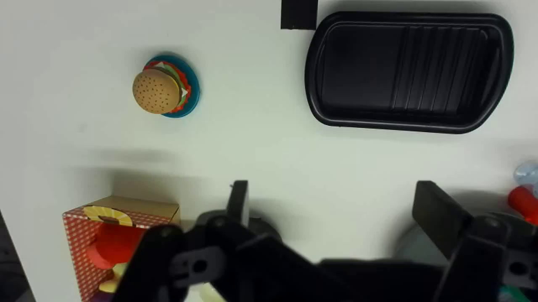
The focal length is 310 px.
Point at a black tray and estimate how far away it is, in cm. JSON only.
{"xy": [357, 71], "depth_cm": 44.3}
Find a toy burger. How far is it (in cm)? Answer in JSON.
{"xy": [157, 89], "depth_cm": 44.0}
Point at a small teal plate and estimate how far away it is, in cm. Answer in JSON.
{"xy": [193, 94], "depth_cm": 49.0}
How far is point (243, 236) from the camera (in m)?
0.105
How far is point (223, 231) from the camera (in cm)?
11.0
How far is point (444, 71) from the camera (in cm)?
42.6
